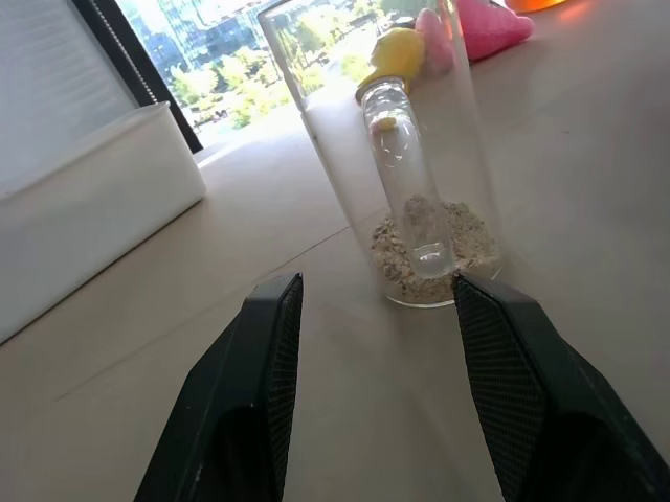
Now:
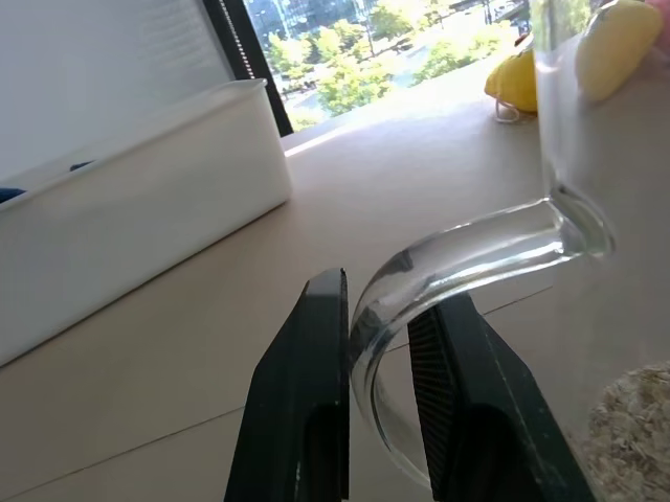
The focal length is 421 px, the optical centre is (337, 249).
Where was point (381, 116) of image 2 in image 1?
[275, 124]
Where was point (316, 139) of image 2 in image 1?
[223, 149]
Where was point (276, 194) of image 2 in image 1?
[191, 192]
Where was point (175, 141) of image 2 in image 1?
[97, 157]
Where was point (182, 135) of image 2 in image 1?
[103, 152]
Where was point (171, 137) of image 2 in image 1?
[93, 154]
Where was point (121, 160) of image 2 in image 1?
[54, 176]
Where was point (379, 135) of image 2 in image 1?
[273, 138]
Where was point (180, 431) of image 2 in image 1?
[136, 355]
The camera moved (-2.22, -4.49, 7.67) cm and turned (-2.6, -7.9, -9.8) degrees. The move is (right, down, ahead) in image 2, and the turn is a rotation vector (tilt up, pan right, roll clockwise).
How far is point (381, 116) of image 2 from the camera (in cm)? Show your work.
In image 1: (275, 124)
Lens distortion: small
Without the rotation = (275, 124) rotated by (2.6, 7.9, 9.8) degrees = (357, 100)
Disparity in x = 357 - 381 = -24 px
Pixels from centre = 357 - 337 = 20 px
Depth = (focal length * move right - pixels from centre * move ahead) / disparity = (421 * (-2.22) - 20 * 7.67) / (-24) = (-934.62 - 153.4) / (-24) = -1088.02 / (-24) = 45.3 cm
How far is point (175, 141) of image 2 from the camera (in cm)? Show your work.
In image 1: (97, 157)
Lens distortion: small
Without the rotation = (97, 157) rotated by (2.6, 7.9, 9.8) degrees = (185, 110)
Disparity in y = 110 - 141 = -31 px
Pixels from centre = 110 - 249 = -139 px
Depth = (focal length * move down - pixels from centre * move ahead) / disparity = (421 * (-4.49) - (-139) * 7.67) / (-31) = (-1890.29 - (-1066.13)) / (-31) = -824.16 / (-31) = 26.6 cm
